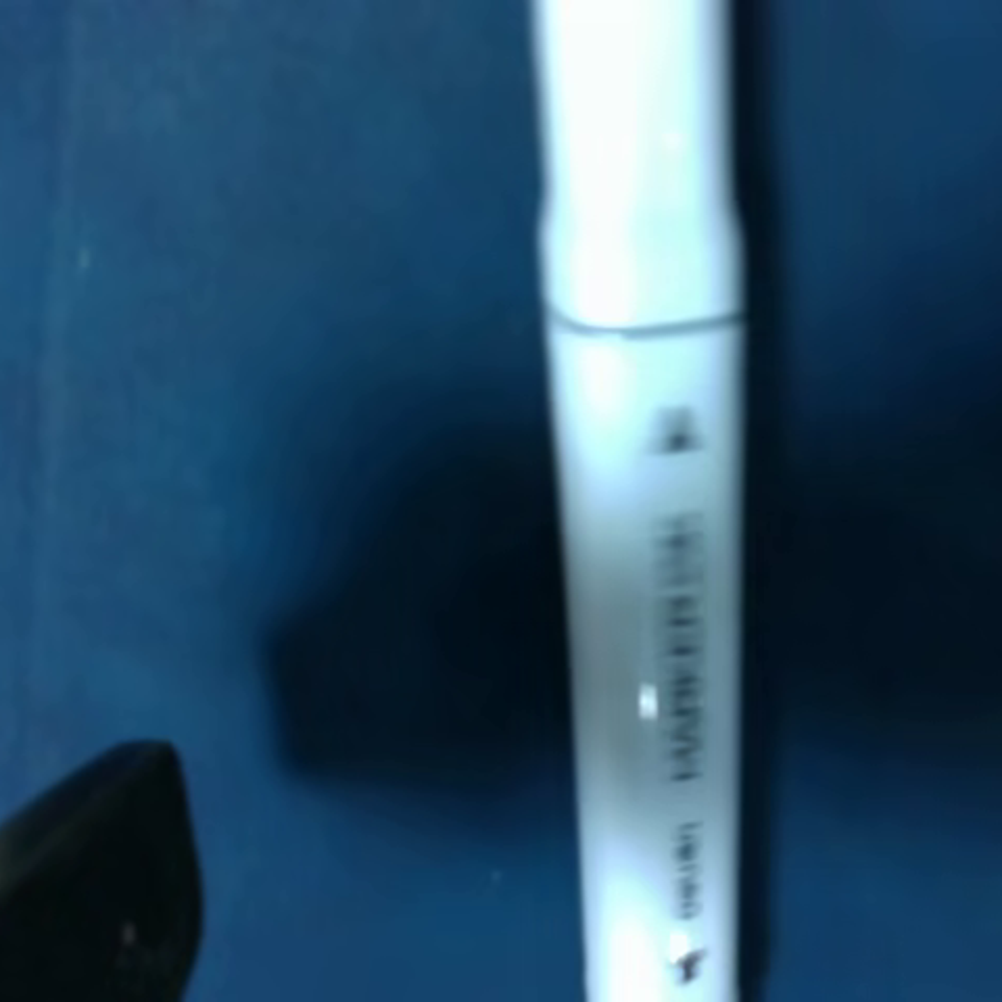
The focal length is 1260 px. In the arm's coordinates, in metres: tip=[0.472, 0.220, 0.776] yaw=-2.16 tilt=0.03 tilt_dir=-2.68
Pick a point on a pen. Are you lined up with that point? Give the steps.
Pen: pixel (639, 525)
Spot straight below the gripper: (682, 806)
Offset right in the picture ≈ -0.004 m
Offset up in the picture ≈ 0.031 m
Picture right, in the arm's axes = (cos(yaw), sin(yaw)) = (cos(-2.16), sin(-2.16)) = (-0.556, -0.831)
Picture up, in the arm's axes = (-sin(yaw), cos(yaw)) = (0.831, -0.556)
Move = offset right * picture right + offset up * picture up = -0.004 * (-0.556, -0.831) + 0.031 * (0.831, -0.556) = (0.028, -0.014) m
Target = tip + move = (0.472, 0.220) + (0.028, -0.014) = (0.500, 0.206) m
Length of the move = sqrt(0.028^2 + (-0.014)^2) = 0.031 m
Lined up (within 0.02 m)? 0.031 >= 0.02, so no
